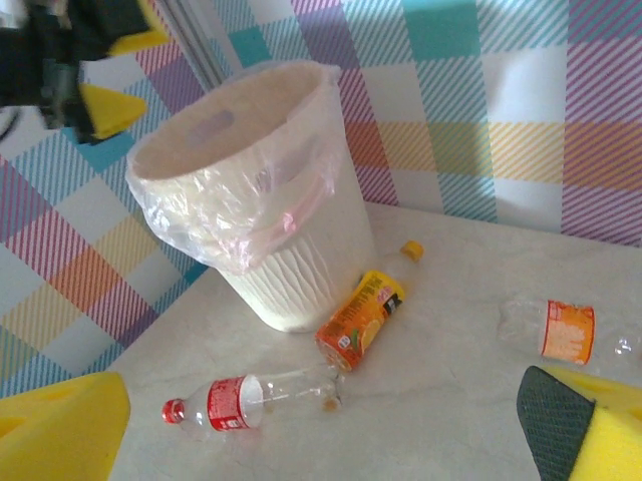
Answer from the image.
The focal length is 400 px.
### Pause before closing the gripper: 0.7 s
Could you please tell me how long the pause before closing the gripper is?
The pause before closing the gripper is 0.7 s.

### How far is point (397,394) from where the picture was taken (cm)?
45.9 centimeters

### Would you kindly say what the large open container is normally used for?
It is normally used for collecting rubbish.

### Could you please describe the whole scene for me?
A pale bin lined with a clear plastic bag stands on a light surface, with three plastic bottles lying around it. Behind it are walls or panels in a colourful checked pattern. Yellow and dark parts, probably of the gripper, show at the edges of the view.

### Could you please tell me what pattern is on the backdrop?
Multicoloured checks with diagonal stripes

